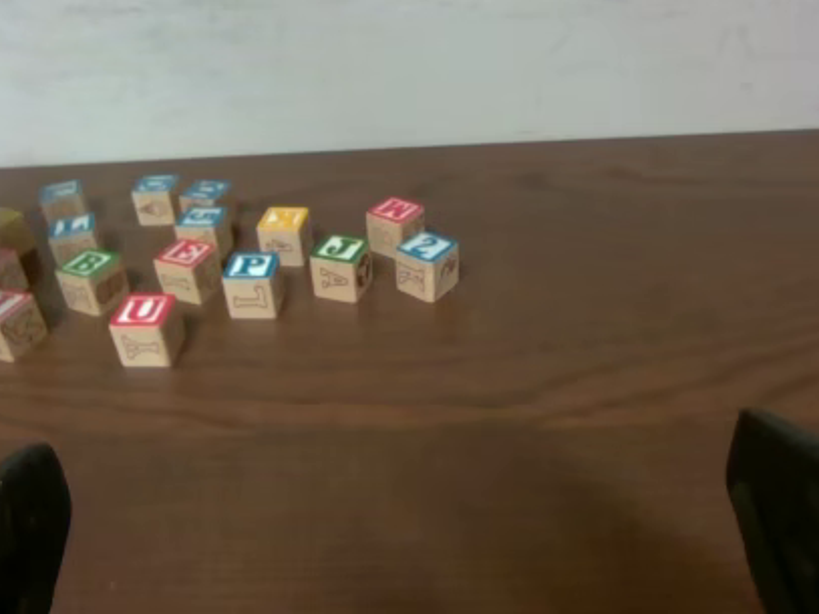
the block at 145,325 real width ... 40 millimeters
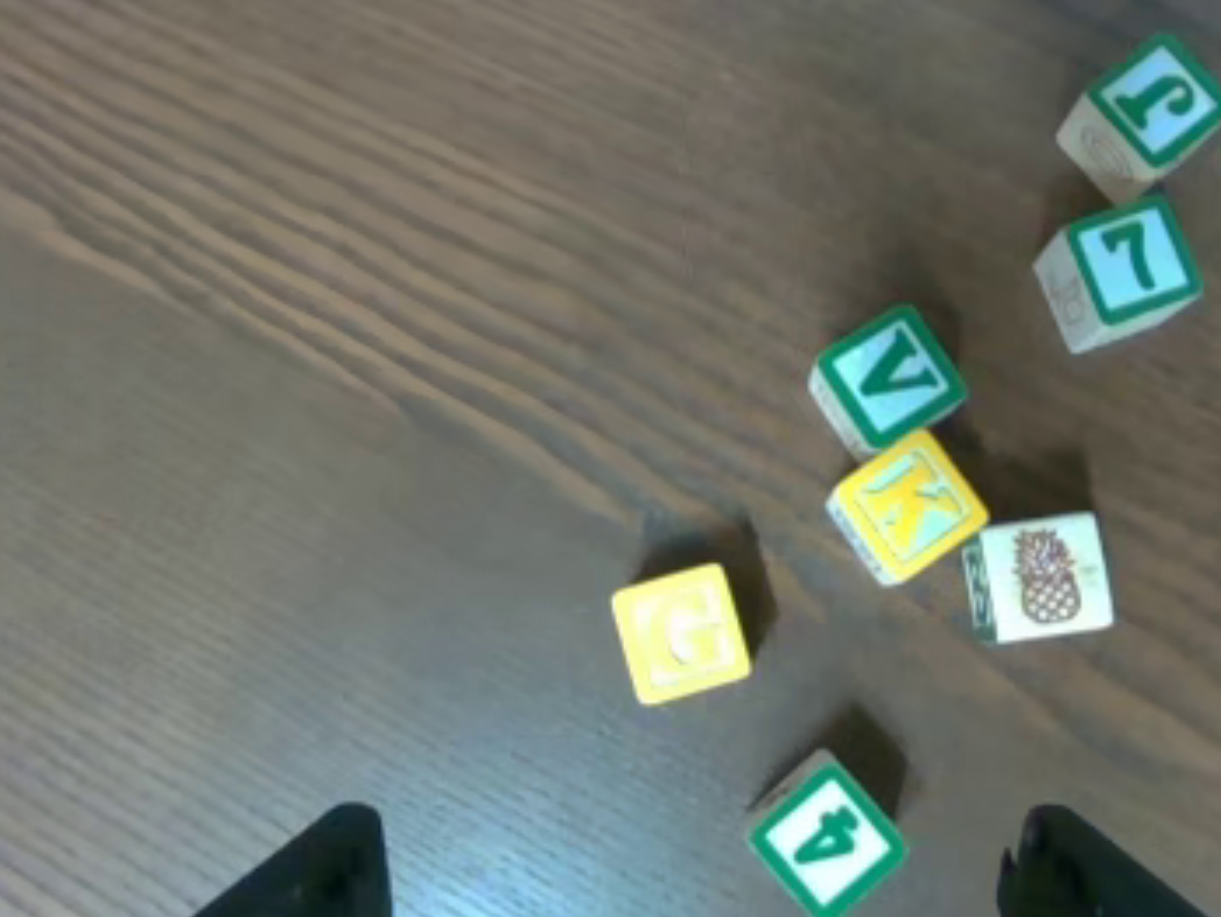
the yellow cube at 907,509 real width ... 32 millimeters
